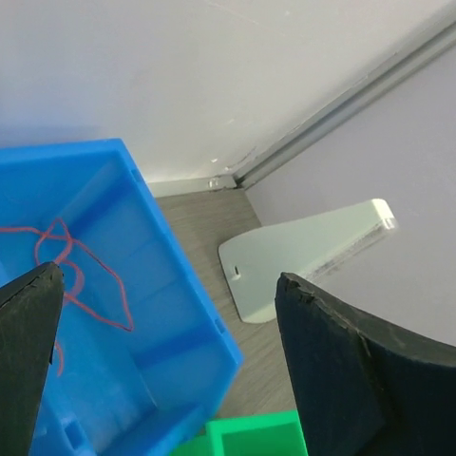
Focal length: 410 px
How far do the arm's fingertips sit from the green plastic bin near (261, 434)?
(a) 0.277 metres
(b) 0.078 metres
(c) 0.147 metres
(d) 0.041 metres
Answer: a
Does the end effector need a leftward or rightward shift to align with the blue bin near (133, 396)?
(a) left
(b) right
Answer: a
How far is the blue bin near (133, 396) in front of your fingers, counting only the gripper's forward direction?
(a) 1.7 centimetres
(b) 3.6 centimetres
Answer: b
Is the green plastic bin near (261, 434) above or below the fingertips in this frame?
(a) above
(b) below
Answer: b
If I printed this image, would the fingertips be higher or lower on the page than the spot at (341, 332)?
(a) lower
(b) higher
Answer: b
